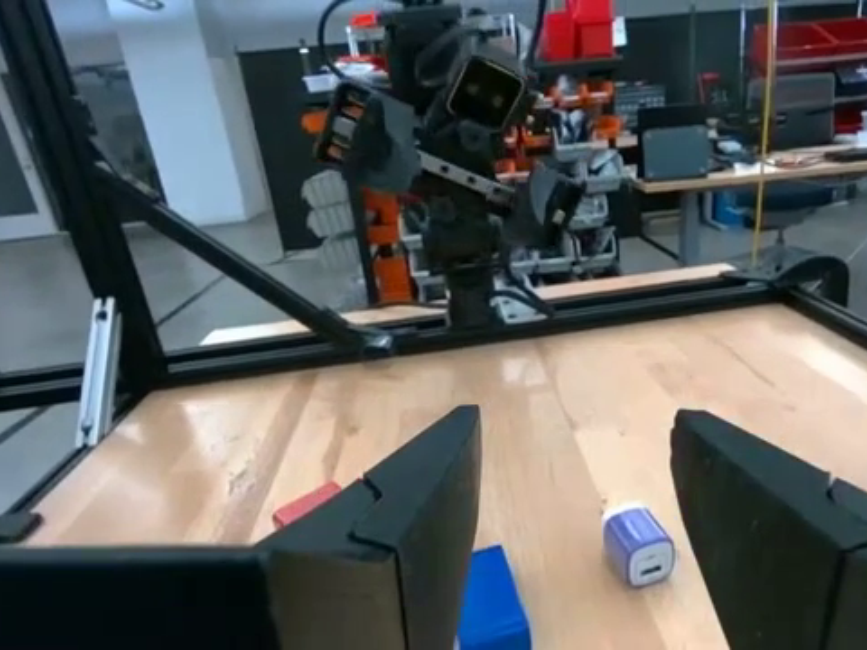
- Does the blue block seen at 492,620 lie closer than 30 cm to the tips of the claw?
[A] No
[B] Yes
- B
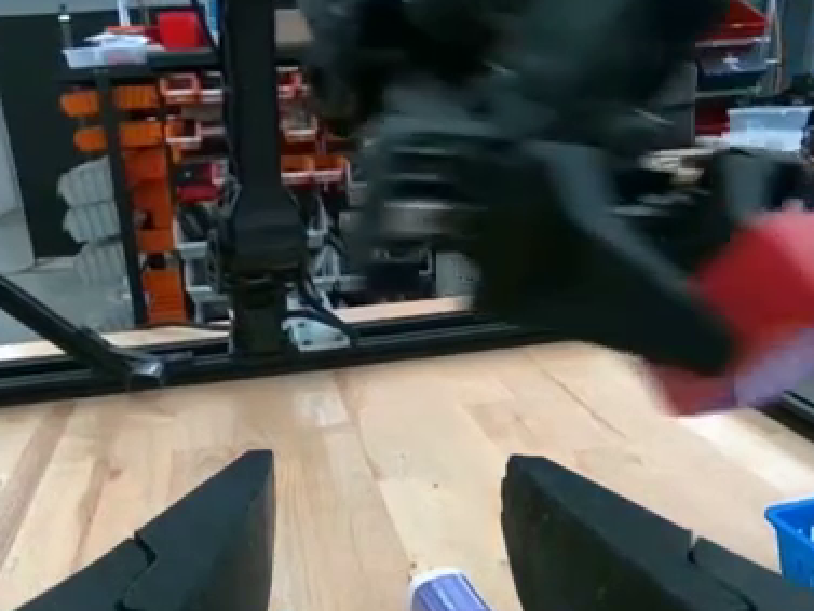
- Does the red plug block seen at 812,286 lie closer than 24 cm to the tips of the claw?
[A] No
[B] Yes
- B
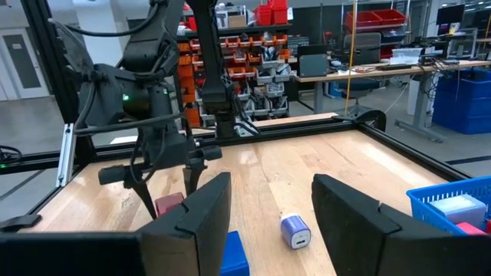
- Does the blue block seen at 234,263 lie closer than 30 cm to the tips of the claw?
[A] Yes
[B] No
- A
